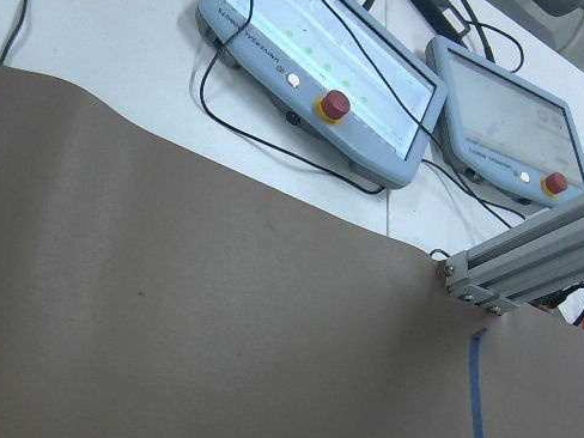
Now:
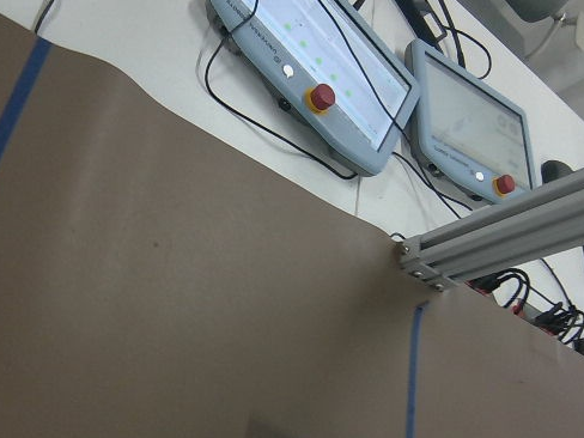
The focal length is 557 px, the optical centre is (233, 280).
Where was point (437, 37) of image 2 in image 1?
[459, 32]
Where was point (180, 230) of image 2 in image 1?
[169, 272]
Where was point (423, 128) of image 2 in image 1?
[454, 130]
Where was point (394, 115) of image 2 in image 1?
[420, 119]
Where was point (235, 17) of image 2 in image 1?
[228, 27]
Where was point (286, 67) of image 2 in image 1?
[291, 76]
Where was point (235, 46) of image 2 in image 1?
[231, 58]
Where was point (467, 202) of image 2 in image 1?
[515, 208]
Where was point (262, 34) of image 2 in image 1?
[261, 42]
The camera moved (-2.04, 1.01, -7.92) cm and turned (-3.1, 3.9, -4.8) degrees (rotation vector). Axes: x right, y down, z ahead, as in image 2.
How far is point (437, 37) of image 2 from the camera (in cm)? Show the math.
Same point in image 1: (459, 32)
Lens distortion: small
Corrected for the turn = (459, 32) rotated by (3.1, -3.9, 4.8) degrees = (442, 21)
Parallax in y = 21 - 37 = -16 px
Pixels from centre = 21 - 280 = -259 px
Depth = (focal length · move down - pixels from centre · move ahead) / parallax = (557 · 1.01 - (-259) · (-7.92)) / (-16) = (562.57 - 2051.28) / (-16) = -1488.71 / (-16) = 93.0 cm
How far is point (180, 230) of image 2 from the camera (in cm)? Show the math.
Same point in image 1: (169, 272)
Lens distortion: small
Corrected for the turn = (169, 272) rotated by (3.1, -3.9, 4.8) degrees = (132, 235)
Parallax in x = 132 - 180 = -48 px
Pixels from centre = 132 - 233 = -101 px
Depth = (focal length · move right - pixels from centre · move ahead) / parallax = (557 · (-2.04) - (-101) · (-7.92)) / (-48) = (-1136.28 - 799.92) / (-48) = -1936.2 / (-48) = 40.3 cm
